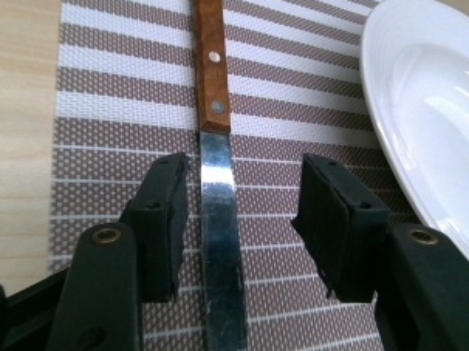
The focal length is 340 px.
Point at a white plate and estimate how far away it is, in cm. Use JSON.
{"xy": [454, 92], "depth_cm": 22.4}
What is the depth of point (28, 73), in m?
0.124
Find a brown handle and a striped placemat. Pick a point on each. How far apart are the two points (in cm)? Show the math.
Brown handle: at (212, 102), depth: about 14.0 cm
Striped placemat: at (294, 20), depth: about 20.6 cm
Offset across the image: about 8.0 cm
Depth offset = 20.6 - 14.0 = 6.6 cm
Straight-line distance = sqrt(offset across the image^2 + depth offset^2) = sqrt(8.0^2 + 6.6^2) = 10.4 cm
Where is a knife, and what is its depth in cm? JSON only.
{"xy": [220, 235], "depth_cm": 12.3}
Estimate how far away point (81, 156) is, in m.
0.119
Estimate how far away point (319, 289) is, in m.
0.135
